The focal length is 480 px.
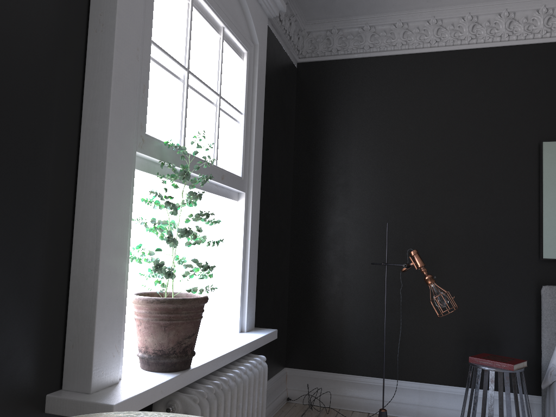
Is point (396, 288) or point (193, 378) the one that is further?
point (396, 288)

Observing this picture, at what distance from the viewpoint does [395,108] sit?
480cm

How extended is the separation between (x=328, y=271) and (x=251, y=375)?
2174mm

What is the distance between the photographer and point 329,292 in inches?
191

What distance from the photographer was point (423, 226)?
15.2 feet

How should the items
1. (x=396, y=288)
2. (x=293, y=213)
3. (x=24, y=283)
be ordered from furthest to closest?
(x=293, y=213) → (x=396, y=288) → (x=24, y=283)

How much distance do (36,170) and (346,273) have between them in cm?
352

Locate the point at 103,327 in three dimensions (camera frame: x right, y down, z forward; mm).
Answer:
(-687, 429, 1893)

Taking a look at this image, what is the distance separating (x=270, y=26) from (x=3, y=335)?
3474mm

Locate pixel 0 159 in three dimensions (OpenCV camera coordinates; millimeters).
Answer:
(-915, -194, 1589)

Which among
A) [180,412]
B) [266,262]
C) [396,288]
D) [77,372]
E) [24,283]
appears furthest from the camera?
[396,288]

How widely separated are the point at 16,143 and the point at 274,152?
116 inches

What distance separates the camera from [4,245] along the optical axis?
1.61 meters

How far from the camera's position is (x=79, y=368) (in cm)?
185

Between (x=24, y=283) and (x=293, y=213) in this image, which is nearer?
(x=24, y=283)

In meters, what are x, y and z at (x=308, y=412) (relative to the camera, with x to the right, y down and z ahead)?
(0.28, 1.83, 4.54)

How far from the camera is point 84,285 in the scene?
188cm

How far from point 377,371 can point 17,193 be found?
385cm

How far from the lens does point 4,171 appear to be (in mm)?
1605

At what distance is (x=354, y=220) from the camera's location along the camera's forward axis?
483 centimetres

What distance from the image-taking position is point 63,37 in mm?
1854

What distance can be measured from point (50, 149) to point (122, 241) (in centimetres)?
46

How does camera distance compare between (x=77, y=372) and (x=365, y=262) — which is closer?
(x=77, y=372)
